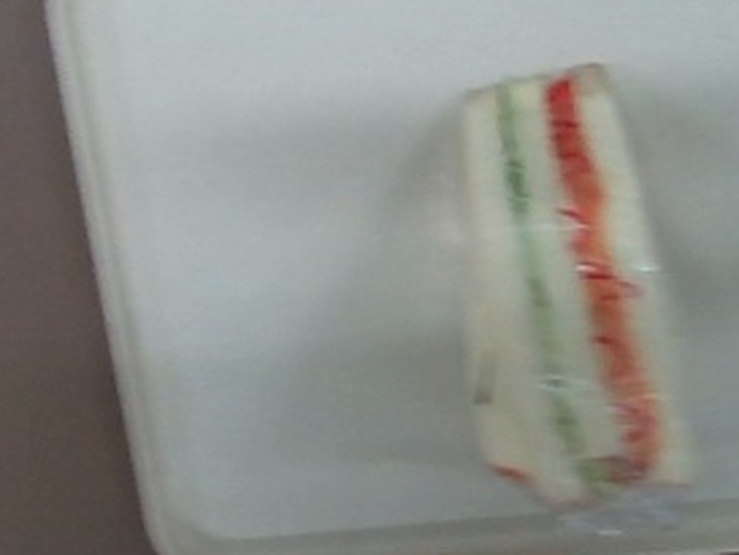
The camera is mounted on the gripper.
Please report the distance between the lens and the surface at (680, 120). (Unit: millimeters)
I'd say 378 mm.
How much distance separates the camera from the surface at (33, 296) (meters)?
I'd estimate 0.394 m.
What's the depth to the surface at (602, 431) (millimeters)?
The camera is 323 mm from the surface at (602, 431).
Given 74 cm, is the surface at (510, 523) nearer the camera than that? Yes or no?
Yes
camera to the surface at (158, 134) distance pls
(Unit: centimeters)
I'd estimate 37.5 cm.
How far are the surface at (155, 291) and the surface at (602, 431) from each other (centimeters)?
~17.2 cm
